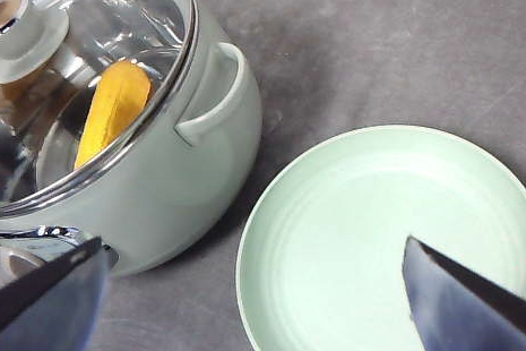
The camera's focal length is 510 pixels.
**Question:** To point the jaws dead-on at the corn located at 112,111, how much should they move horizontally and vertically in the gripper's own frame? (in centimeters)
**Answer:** 12.0 left / 5.2 down

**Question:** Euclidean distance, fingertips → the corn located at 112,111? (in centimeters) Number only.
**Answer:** 32.6

